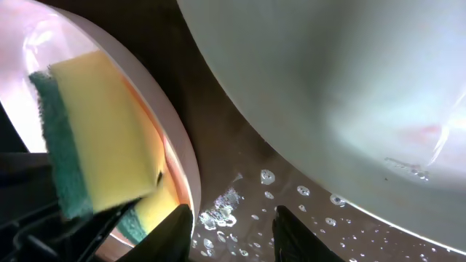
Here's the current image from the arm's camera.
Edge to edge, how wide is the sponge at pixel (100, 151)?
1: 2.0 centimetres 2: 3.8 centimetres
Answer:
2: 3.8 centimetres
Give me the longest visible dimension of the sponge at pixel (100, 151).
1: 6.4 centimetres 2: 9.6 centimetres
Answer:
1: 6.4 centimetres
